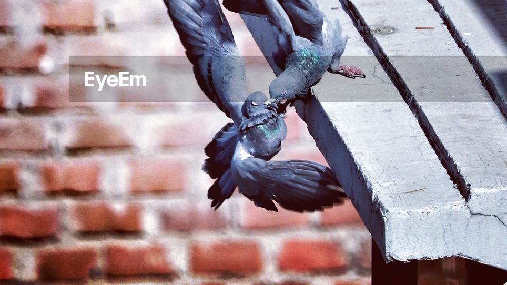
Judging from the image, the red brick at (226, 258) is about 0.21 m long.
The estimated depth of the red brick at (226, 258) from the camera is 3.41 m.
